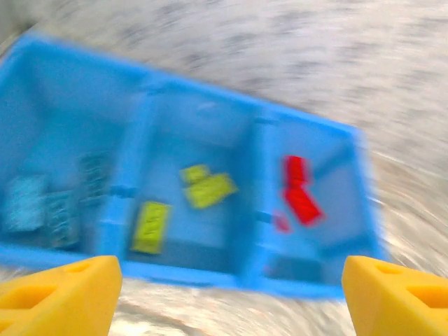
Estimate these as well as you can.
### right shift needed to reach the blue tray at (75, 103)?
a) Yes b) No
b) No

